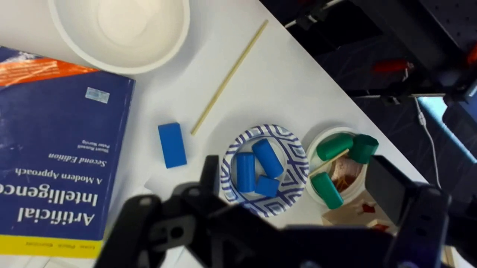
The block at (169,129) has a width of 3.1 cm.
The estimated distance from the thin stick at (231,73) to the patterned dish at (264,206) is 22.8 cm.
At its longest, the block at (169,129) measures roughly 6.4 cm.
